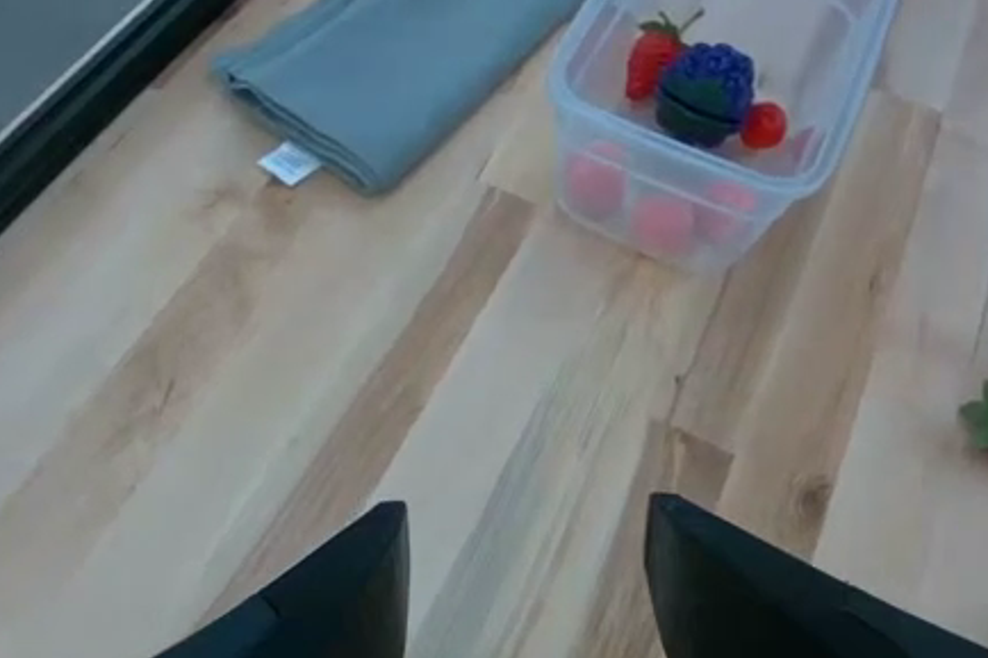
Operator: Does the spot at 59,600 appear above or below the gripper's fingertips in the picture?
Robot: below
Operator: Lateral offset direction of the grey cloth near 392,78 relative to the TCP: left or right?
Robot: left
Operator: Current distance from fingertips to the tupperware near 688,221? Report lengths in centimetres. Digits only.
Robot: 25.4
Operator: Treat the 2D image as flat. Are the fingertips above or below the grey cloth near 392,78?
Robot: below
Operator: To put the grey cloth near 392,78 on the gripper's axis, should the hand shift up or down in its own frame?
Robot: up
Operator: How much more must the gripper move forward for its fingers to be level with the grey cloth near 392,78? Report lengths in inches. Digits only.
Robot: 13.2
